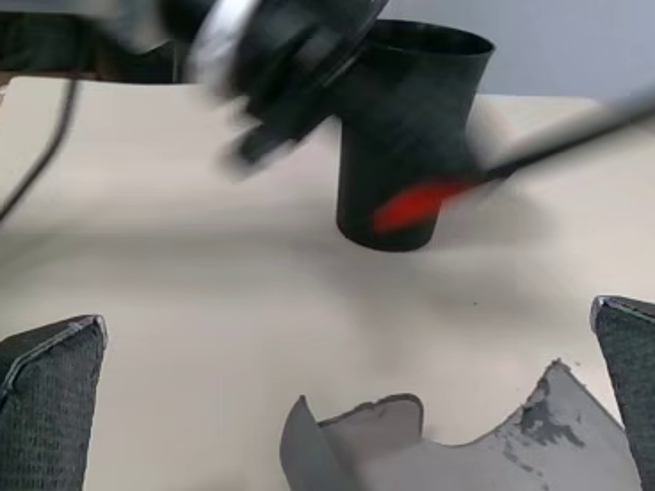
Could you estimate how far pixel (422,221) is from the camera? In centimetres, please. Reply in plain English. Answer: The estimated depth of pixel (422,221) from the camera is 42.0 cm.
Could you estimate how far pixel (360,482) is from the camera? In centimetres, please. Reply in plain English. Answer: The estimated depth of pixel (360,482) from the camera is 24.9 cm.
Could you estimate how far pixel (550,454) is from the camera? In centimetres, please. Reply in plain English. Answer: The estimated depth of pixel (550,454) from the camera is 26.8 cm.
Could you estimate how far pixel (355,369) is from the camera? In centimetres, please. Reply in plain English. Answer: The estimated depth of pixel (355,369) from the camera is 31.1 cm.
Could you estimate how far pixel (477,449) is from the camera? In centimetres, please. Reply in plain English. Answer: The estimated depth of pixel (477,449) from the camera is 27.6 cm.
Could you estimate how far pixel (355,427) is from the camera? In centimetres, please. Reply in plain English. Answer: The estimated depth of pixel (355,427) from the camera is 25.0 cm.
